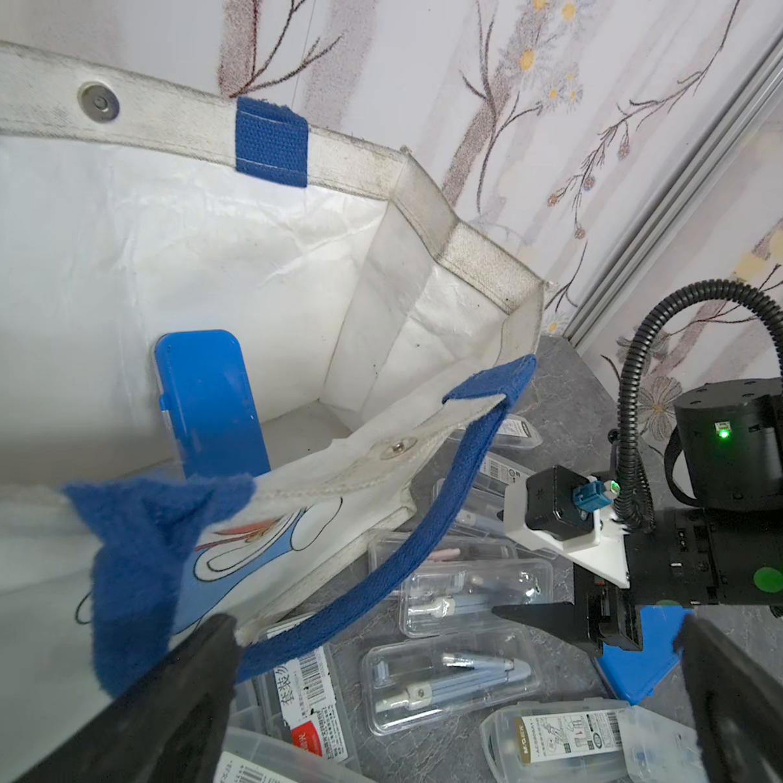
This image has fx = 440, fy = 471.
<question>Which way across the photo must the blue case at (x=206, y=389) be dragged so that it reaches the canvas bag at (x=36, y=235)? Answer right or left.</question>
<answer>Left.</answer>
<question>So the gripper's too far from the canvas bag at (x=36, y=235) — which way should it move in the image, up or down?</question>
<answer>Up.</answer>
